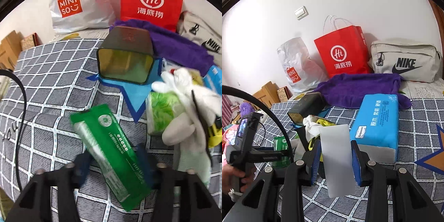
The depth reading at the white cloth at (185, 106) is 3.6 inches.
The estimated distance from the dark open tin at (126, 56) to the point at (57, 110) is 4.7 inches.
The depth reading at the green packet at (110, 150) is 4.0 inches.
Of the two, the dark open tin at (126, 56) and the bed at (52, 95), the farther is the bed.
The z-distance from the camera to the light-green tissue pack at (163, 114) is 4.3 inches.
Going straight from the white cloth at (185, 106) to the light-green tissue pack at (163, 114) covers 1.1 inches.
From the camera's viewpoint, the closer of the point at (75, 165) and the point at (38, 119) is the point at (75, 165).
